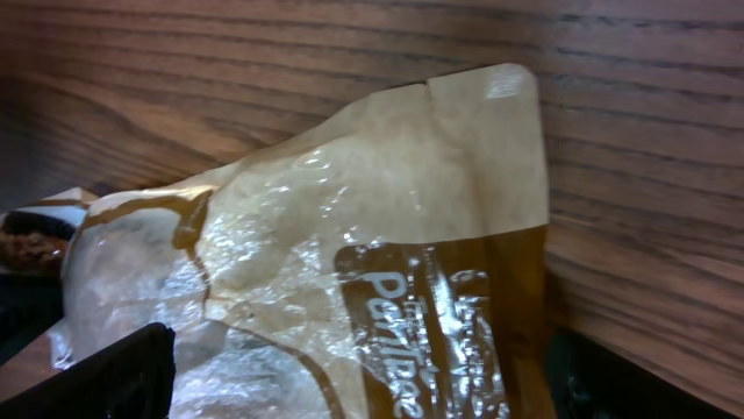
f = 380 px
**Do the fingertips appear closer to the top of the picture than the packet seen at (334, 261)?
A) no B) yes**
A

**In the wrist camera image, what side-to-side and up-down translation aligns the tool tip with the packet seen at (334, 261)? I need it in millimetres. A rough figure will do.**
Left 12 mm and up 1 mm

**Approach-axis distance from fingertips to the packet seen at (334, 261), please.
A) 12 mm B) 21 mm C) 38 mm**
C

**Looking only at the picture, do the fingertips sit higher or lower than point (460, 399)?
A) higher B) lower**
A

